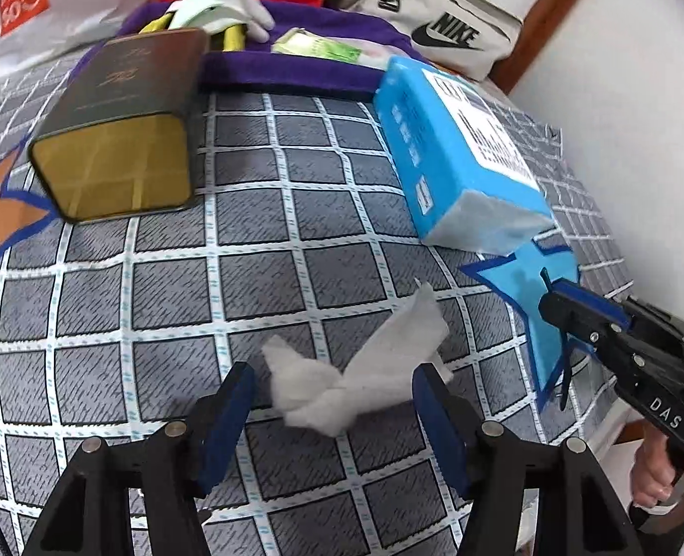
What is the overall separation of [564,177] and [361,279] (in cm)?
41.6

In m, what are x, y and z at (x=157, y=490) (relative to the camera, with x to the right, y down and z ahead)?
(-0.040, 0.046, 0.046)

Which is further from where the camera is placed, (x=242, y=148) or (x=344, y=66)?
(x=344, y=66)

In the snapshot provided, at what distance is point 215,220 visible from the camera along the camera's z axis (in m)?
0.146

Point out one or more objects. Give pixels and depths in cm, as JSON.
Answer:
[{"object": "crumpled white tissue", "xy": [359, 373], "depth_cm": 13.3}, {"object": "blue tissue pack", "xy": [458, 153], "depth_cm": 14.9}, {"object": "purple cloth", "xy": [289, 69], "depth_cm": 19.5}, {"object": "dark green tin", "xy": [124, 128], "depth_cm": 8.8}]

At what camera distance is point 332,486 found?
0.108 metres

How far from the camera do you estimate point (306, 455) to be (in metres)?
0.112

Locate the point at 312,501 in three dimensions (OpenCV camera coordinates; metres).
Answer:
(-0.012, 0.092, 0.102)

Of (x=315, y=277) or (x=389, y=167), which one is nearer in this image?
(x=315, y=277)

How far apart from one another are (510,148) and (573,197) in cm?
25.7

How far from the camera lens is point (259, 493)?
0.097m

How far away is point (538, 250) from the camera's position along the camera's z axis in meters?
0.233

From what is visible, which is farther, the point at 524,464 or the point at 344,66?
the point at 344,66

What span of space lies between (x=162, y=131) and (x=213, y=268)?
0.221 feet

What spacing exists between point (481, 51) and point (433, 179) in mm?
442

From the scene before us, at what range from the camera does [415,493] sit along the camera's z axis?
0.115m

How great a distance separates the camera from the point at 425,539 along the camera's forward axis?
102mm

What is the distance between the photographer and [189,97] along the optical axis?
4.11 inches
